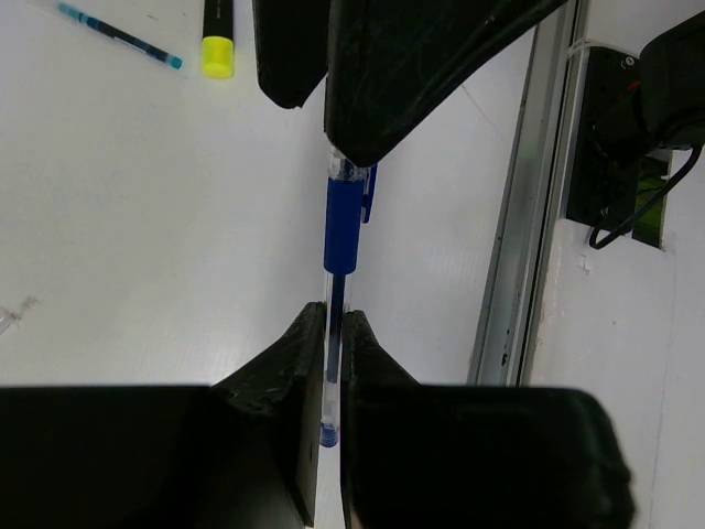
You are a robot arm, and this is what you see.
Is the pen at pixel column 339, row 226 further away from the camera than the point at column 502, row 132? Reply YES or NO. NO
